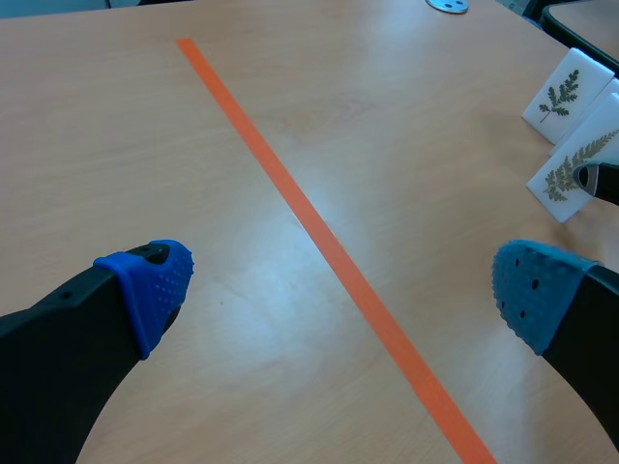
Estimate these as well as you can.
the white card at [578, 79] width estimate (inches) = 2.1
